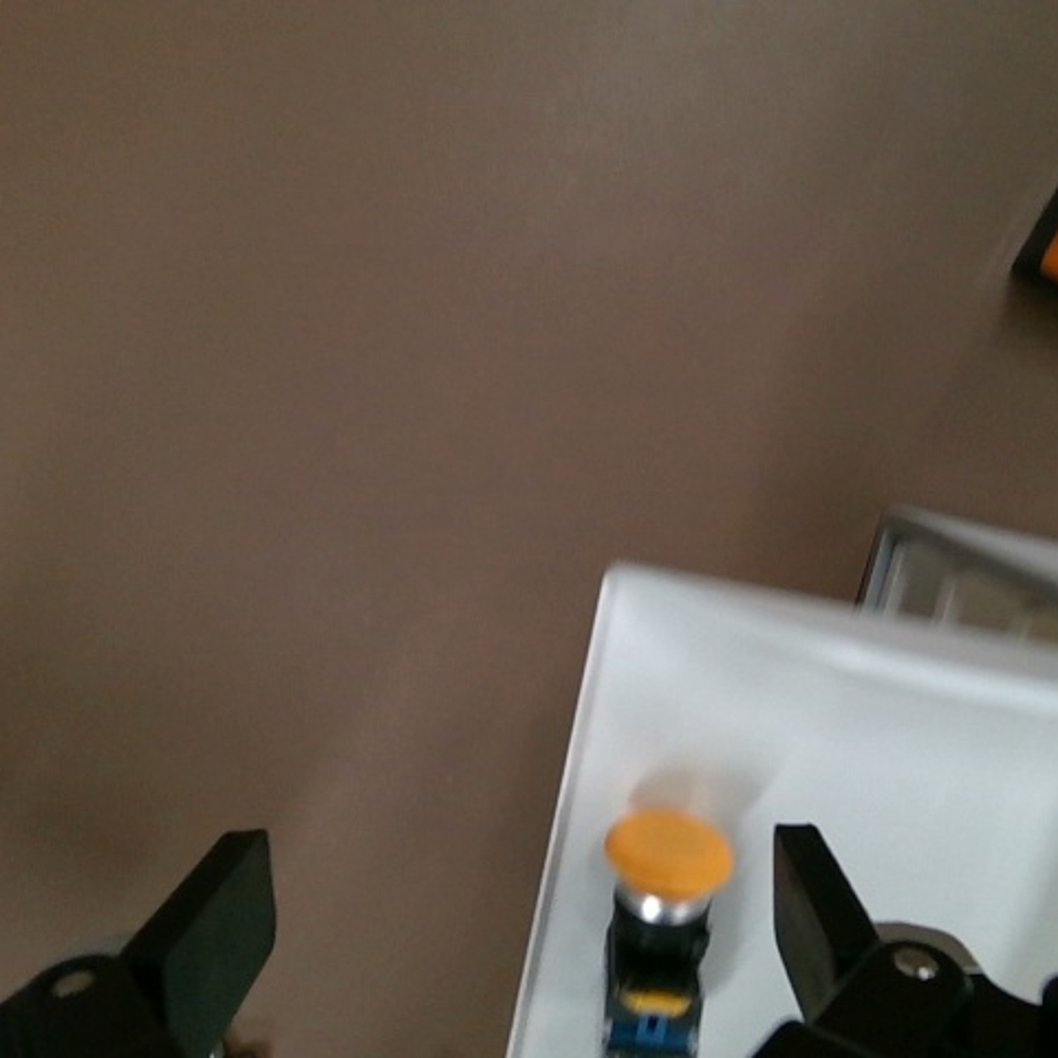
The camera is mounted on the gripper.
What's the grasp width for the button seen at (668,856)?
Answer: I'd estimate 27 millimeters.
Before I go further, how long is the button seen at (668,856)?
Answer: Around 39 millimeters long.
